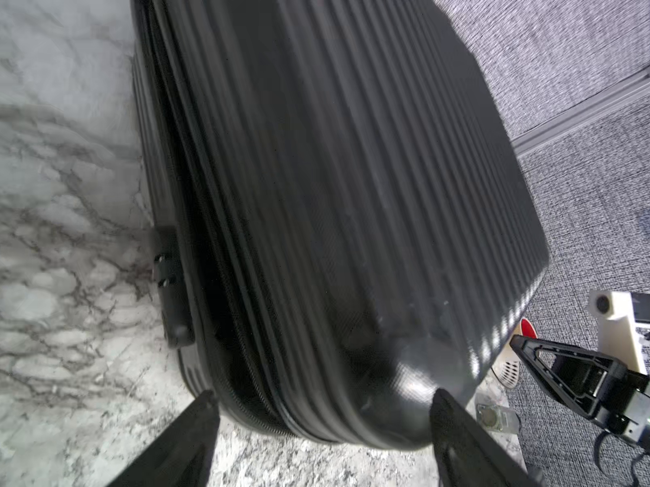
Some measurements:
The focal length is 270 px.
Checking pixel [117, 57] against pixel [59, 95], the farther from the camera turns out to be pixel [117, 57].
Pixel [610, 322] lies at roughly 0.30 metres from the camera.
The distance between the lens and pixel [137, 132] is 0.27 metres.
Looking at pixel [74, 406] and pixel [524, 154], what sits nearer the lens is pixel [74, 406].
Along the camera's viewing axis, pixel [29, 140] is 0.21 metres out.
Pixel [117, 57] and pixel [610, 322] sit about 0.58 metres from each other.
